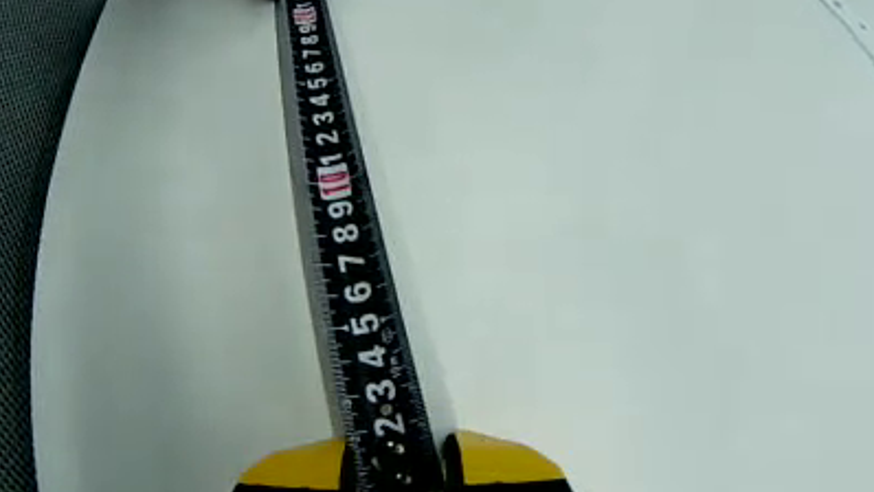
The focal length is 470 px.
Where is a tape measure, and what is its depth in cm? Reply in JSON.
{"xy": [365, 352], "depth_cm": 12.9}
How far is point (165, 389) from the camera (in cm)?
13.5
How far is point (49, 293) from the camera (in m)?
0.151
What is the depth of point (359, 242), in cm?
15.0
